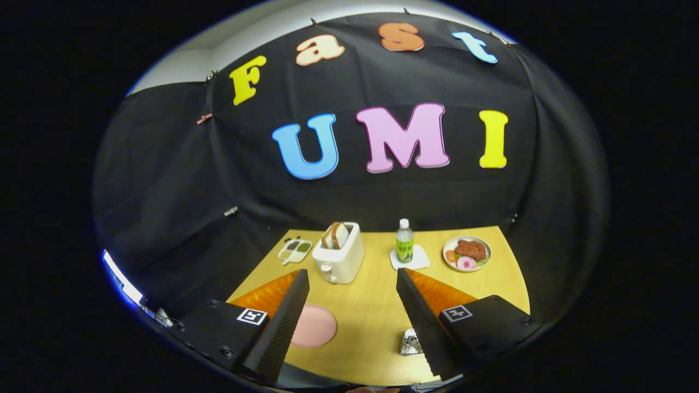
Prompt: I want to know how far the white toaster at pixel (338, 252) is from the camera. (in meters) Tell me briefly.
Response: I'd estimate 0.556 meters.

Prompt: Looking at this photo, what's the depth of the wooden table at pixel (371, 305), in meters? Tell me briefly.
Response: I'd say 0.486 meters.

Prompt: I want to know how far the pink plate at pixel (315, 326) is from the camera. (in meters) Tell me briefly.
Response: The camera is 0.427 meters from the pink plate at pixel (315, 326).

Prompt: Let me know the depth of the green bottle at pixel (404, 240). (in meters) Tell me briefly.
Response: It's roughly 0.564 meters from the lens.

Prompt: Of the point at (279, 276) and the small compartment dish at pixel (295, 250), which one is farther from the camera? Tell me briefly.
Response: The small compartment dish at pixel (295, 250), it's more distant.

